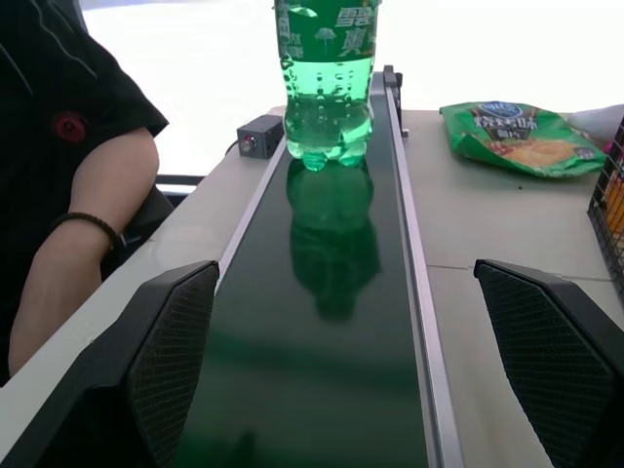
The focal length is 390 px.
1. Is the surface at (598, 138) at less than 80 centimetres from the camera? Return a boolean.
True
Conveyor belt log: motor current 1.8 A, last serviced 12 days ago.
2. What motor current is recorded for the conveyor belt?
1.8 A
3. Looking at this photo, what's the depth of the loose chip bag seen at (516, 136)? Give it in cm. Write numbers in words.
Forty-four centimetres
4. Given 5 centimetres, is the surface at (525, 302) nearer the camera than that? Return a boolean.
False
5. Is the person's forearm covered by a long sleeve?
No, the forearm is bare apart from a band at the wrist.
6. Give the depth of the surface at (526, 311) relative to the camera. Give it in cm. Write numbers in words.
Eight centimetres
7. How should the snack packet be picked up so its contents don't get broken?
Gently, pinching an edge without squeezing.
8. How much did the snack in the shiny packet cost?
The photo doesn't show a price, so I can't tell.
